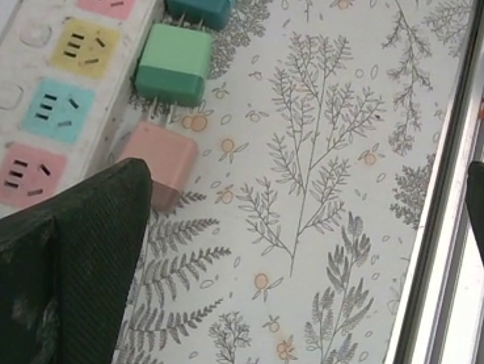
The TCP must translate sideways to align with the socket at column 60, row 105, by 0.146 m left.
Lining my fingers up with the pink plug at column 168, row 151 takes a sideways move of 0.083 m left.
The approach depth from the fingertips to the pink plug at column 168, row 151 is about 0.096 m.
The forward offset of the socket at column 60, row 105 from the gripper's fingertips along the gripper's pointing direction is 0.113 m.
